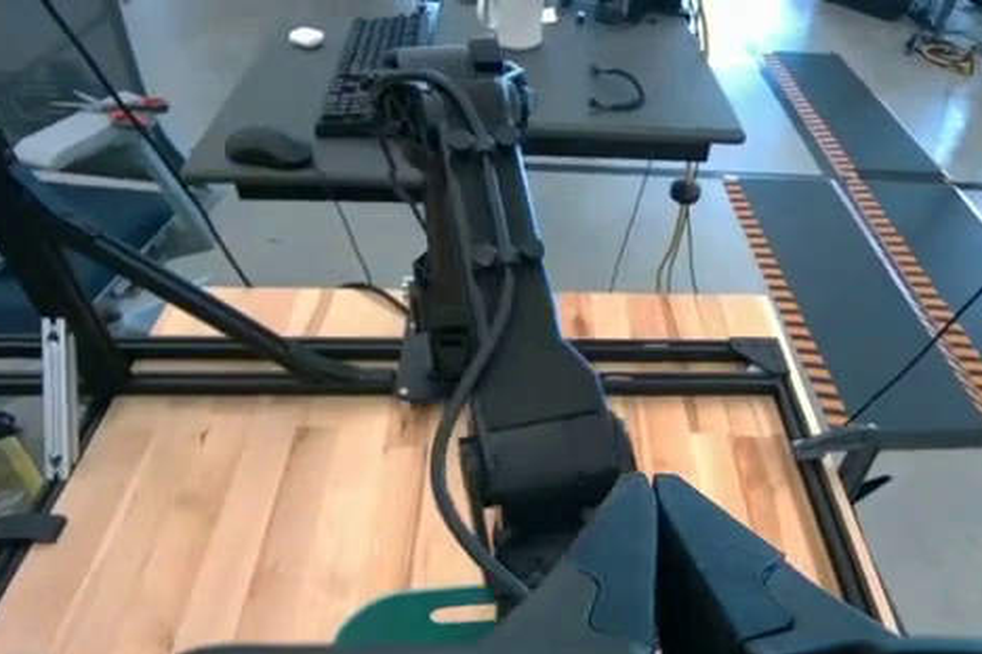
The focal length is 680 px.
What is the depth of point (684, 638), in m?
0.082
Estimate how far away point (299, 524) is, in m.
0.628
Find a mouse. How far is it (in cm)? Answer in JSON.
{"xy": [261, 146], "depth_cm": 94.2}
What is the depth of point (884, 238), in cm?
277.4
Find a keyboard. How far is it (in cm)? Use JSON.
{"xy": [387, 32], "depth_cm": 122.9}
